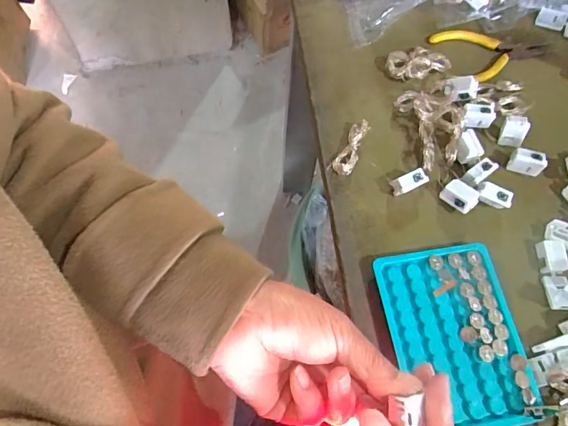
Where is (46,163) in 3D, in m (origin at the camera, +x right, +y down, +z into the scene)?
(-0.146, -0.030, 0.257)

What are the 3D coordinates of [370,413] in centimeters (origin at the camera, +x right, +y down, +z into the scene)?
(4.5, 10.4, 21.7)

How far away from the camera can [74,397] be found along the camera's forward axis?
0.18m

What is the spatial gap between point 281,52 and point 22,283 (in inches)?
46.74

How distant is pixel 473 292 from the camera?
317 mm

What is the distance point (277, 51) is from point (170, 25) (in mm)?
311

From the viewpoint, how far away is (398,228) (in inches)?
13.77

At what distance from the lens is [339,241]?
0.34m

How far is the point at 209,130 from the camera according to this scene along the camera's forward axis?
1191 mm

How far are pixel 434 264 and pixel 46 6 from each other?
1.38 m

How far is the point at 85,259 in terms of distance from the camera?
9.42 inches

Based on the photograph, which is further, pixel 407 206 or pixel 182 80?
pixel 182 80

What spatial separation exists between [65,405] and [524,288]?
0.33 m

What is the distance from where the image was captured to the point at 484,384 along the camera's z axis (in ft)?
0.98

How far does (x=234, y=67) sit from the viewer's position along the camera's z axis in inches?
50.78

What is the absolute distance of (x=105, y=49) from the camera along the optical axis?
1162 millimetres

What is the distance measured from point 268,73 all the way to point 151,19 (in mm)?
359

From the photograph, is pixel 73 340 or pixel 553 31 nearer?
pixel 73 340

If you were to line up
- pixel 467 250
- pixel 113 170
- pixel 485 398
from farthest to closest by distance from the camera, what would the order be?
pixel 467 250
pixel 485 398
pixel 113 170

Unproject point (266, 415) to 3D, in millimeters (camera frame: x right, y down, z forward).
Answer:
(-10, 122, 252)

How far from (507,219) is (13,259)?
0.35m

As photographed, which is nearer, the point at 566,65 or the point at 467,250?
the point at 467,250

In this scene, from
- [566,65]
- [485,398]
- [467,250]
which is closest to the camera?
[485,398]
